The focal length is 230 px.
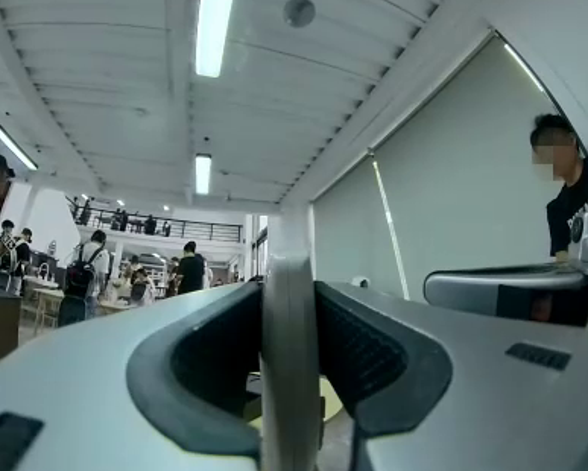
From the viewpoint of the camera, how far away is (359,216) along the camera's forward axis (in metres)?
3.113

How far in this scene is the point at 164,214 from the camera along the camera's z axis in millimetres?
5732

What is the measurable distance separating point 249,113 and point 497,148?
100.73 inches

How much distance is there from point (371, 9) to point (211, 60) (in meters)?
1.404

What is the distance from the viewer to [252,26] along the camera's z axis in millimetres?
1351

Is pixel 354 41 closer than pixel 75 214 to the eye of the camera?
Yes

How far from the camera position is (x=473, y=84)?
1.430m

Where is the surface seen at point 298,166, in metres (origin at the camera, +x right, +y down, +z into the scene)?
(0.084, -1.173, 3.790)

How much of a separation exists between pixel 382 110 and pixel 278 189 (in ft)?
9.417

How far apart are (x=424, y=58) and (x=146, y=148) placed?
3761mm

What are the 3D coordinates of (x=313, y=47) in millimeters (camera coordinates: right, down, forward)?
(202, -1673, 1610)

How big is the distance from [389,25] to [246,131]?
2.116 metres

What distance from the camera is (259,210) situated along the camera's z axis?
5.171 meters

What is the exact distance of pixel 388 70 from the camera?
6.205 feet

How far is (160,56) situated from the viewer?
4.933ft

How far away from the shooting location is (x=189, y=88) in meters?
1.905

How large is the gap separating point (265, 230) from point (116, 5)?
5517 mm

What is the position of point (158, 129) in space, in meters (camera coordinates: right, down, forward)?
(-1.823, -1.320, 2.531)

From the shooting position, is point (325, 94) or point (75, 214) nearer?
point (325, 94)

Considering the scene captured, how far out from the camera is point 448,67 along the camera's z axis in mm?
1480

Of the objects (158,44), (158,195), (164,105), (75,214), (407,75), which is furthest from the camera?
(75,214)

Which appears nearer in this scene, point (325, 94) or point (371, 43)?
point (371, 43)

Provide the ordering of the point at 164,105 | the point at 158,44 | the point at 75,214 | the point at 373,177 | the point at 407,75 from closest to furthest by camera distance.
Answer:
1. the point at 158,44
2. the point at 407,75
3. the point at 164,105
4. the point at 373,177
5. the point at 75,214
